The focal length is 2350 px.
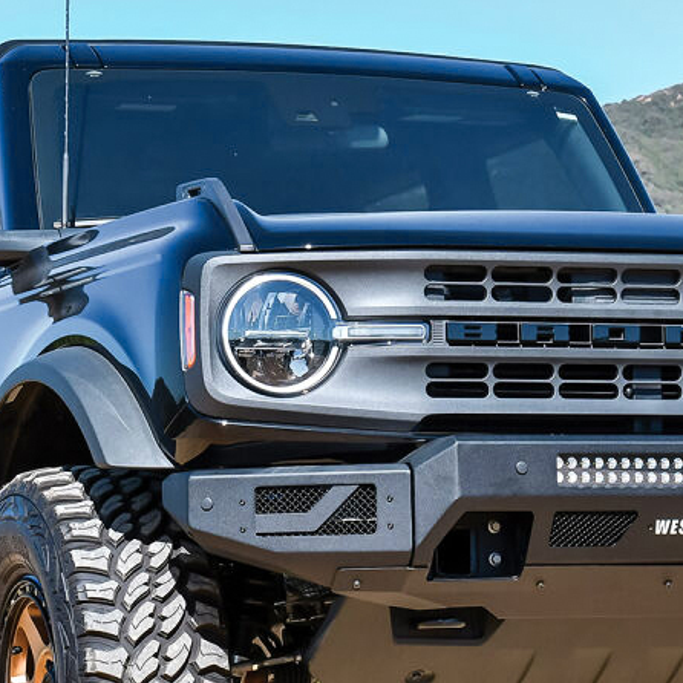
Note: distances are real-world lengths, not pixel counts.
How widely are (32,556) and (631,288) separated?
60.7 inches

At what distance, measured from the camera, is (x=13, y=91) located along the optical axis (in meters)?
6.78

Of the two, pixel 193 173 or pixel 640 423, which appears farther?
pixel 193 173

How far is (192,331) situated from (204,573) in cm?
61

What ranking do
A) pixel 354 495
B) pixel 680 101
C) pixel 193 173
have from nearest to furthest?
pixel 354 495, pixel 193 173, pixel 680 101

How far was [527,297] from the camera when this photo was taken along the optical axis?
526cm

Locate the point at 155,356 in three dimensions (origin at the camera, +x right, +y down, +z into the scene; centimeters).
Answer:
(-42, 3, 528)

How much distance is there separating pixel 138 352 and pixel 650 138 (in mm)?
59821

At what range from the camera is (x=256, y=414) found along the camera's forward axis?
5.12m

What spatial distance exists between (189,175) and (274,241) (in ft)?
4.75

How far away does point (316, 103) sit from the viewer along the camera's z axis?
6973 mm

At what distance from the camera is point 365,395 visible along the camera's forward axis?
514cm

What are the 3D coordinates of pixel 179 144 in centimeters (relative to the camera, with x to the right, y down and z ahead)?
(-46, -56, 671)

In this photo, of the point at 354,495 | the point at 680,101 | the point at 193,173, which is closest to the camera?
the point at 354,495

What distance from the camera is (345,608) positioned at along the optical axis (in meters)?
5.19

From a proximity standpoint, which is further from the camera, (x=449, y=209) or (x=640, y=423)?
(x=449, y=209)

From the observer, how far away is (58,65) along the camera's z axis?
6853 mm

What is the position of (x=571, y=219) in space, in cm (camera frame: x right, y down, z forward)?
(54, -28, 551)

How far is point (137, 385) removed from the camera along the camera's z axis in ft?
17.6

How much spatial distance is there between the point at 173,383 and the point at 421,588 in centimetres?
71

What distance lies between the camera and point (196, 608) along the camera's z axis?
5363mm

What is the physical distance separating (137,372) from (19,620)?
2.98 feet

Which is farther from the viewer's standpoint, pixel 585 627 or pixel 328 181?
pixel 328 181
